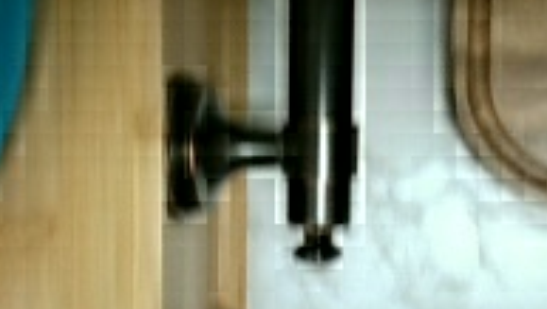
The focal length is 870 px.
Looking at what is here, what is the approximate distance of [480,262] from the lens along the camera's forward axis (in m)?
0.364

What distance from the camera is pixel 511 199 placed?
0.360m

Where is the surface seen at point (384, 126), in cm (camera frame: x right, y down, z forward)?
(4.7, -1.2, 36.8)

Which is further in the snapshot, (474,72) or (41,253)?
(474,72)

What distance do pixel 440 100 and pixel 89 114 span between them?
0.166m

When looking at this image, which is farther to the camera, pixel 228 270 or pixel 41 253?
pixel 228 270

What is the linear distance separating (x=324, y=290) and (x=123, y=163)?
0.152 m

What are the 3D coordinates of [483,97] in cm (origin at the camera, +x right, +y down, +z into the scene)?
(8.4, -2.3, 34.6)

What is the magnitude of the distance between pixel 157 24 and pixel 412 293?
0.181 m

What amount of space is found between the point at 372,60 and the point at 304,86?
0.093 meters

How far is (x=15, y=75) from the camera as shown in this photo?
23.5 centimetres

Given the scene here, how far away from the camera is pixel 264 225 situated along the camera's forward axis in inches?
14.92

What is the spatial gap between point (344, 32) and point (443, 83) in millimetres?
94

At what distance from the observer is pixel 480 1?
0.346 meters

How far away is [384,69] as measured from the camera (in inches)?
14.47

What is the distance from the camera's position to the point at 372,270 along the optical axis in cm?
37.3

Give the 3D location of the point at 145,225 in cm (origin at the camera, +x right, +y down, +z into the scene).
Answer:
(-3.6, 2.0, 25.1)

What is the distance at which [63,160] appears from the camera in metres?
0.254

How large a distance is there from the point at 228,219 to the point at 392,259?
0.072 m

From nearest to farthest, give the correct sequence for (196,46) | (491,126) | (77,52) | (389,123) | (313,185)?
(77,52) → (313,185) → (196,46) → (491,126) → (389,123)

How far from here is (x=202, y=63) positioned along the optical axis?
1.070 ft

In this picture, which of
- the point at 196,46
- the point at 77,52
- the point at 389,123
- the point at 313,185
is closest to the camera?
the point at 77,52

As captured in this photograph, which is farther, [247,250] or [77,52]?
[247,250]
